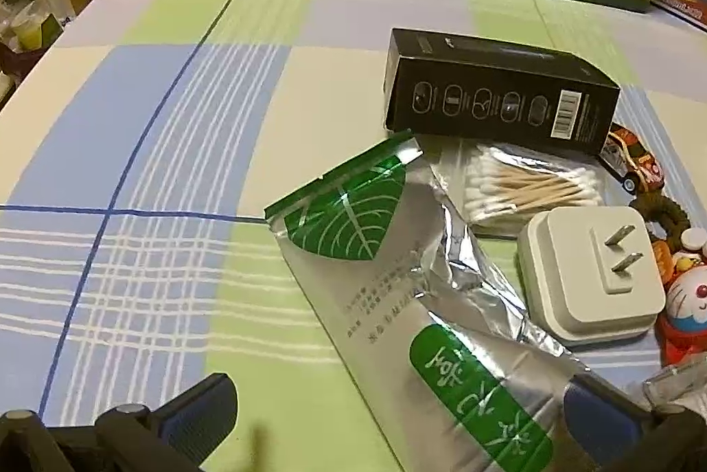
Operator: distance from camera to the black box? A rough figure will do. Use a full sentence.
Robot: In camera coordinates, the black box has a depth of 10 inches.
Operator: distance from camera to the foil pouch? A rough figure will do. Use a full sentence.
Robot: In camera coordinates, the foil pouch has a depth of 6 inches.
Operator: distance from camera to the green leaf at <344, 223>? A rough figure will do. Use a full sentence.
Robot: In camera coordinates, the green leaf at <344, 223> has a depth of 9 inches.
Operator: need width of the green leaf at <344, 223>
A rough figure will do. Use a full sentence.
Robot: To grasp the green leaf at <344, 223>, the gripper must open about 2 inches.
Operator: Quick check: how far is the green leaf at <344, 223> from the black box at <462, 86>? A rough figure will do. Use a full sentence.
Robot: The segment joining the green leaf at <344, 223> and the black box at <462, 86> has a length of 4 inches.
